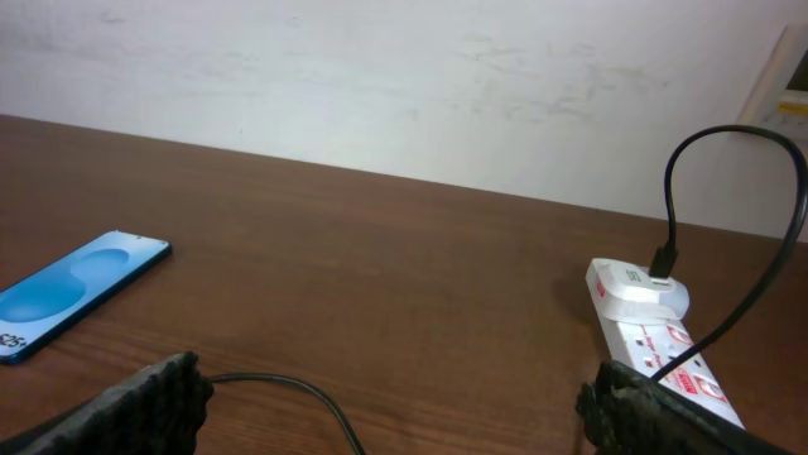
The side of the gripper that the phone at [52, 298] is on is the left.
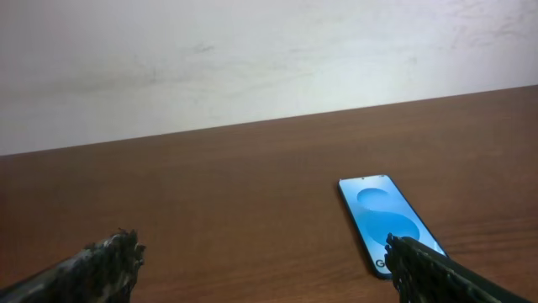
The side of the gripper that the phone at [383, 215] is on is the right.
